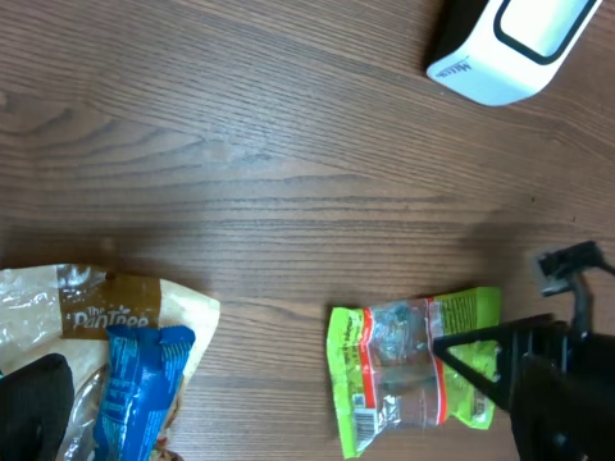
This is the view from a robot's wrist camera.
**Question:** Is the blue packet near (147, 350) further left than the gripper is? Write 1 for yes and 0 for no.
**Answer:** 1

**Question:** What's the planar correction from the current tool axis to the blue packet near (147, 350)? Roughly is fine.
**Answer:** 0.09 m left and 0.11 m down

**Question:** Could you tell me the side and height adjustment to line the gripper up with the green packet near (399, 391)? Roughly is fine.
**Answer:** 0.11 m right and 0.24 m down

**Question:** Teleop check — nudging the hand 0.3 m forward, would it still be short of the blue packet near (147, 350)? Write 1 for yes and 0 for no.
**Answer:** 0

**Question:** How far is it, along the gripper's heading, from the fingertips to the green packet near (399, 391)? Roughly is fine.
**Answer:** Approximately 0.22 m

